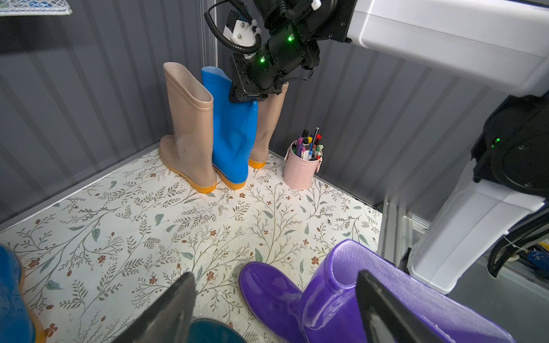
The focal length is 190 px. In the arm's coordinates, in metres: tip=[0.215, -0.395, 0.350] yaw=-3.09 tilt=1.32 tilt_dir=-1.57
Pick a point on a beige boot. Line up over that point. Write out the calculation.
Beige boot: at (269, 106)
Where the gripper would land: below the picture
Error right in the picture ≈ 0.009 m
Error up in the picture ≈ 0.426 m
Picture right, in the arm's axes = (cos(yaw), sin(yaw)) = (cos(-3.09), sin(-3.09)) = (-0.999, -0.052)
Picture up, in the arm's axes = (-sin(yaw), cos(yaw)) = (0.052, -0.999)
Move = error right × picture right + error up × picture up = 0.009 × (-0.999, -0.052) + 0.426 × (0.052, -0.999) = (0.013, -0.426) m
Goal = tip + move = (0.215, -0.395) + (0.013, -0.426) = (0.228, -0.821) m
Length of the move = √(0.013² + (-0.426)²) = 0.426 m
Lined up before moving (within 0.02 m)? 0.426 ≥ 0.02, so no
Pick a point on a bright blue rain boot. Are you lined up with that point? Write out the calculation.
Bright blue rain boot: at (235, 117)
Where the gripper would land: below the picture
Error right in the picture ≈ -0.066 m
Error up in the picture ≈ 0.361 m
Picture right, in the arm's axes = (cos(yaw), sin(yaw)) = (cos(-3.09), sin(-3.09)) = (-0.999, -0.052)
Picture up, in the arm's axes = (-sin(yaw), cos(yaw)) = (0.052, -0.999)
Move = error right × picture right + error up × picture up = -0.066 × (-0.999, -0.052) + 0.361 × (0.052, -0.999) = (0.085, -0.357) m
Goal = tip + move = (0.215, -0.395) + (0.085, -0.357) = (0.300, -0.752) m
Length of the move = √(0.085² + (-0.357)²) = 0.367 m
Lined up (within 0.02 m)? 0.367 ≥ 0.02, so no
